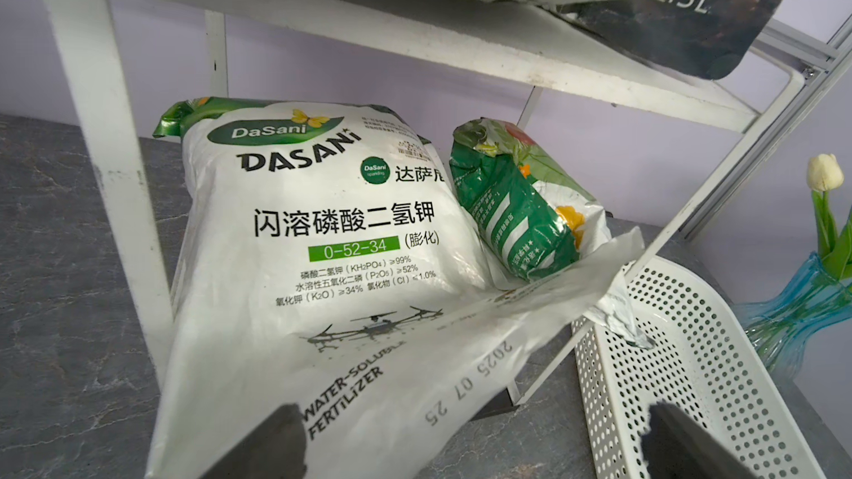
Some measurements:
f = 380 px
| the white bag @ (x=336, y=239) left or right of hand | left |
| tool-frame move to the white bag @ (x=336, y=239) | 76 mm to the left; 24 mm down; 124 mm forward |
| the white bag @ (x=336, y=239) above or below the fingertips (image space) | above |
